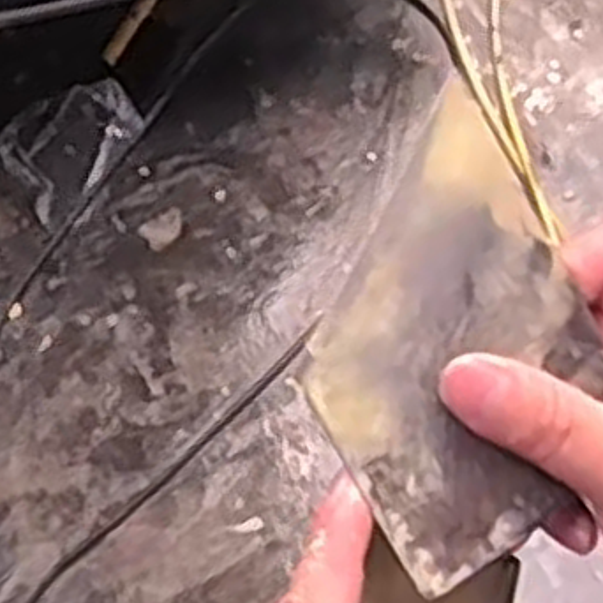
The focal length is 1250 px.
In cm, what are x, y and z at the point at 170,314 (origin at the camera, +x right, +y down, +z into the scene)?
(-16.2, 1.6, 155.7)

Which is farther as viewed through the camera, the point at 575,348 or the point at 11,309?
the point at 11,309

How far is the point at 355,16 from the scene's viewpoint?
1773 mm

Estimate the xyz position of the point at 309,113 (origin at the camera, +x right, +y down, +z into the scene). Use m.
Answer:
(0.011, -0.254, 1.688)

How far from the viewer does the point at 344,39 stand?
1.75m

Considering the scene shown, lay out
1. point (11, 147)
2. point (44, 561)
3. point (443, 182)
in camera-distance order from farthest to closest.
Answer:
point (11, 147) > point (44, 561) > point (443, 182)

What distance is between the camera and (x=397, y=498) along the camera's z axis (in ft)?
1.01

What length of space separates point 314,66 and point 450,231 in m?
1.45

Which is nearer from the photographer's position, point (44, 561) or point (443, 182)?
point (443, 182)

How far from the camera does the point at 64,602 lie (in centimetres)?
142.0

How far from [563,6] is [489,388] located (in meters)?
1.58

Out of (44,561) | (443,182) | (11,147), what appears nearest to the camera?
(443,182)

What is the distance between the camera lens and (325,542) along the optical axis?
0.978 feet

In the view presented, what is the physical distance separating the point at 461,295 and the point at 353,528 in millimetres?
63

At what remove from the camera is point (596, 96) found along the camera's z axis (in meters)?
1.71

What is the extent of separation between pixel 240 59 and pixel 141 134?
7.01 inches

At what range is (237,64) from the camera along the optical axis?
1.73 metres

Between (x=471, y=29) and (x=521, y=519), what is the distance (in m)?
1.53

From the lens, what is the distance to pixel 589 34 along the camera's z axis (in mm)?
1765

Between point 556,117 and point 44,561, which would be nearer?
point 44,561

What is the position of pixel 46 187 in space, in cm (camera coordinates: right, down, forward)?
(-33.2, -14.9, 164.6)

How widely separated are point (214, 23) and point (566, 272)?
1520 millimetres

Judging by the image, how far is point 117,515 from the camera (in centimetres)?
145.8
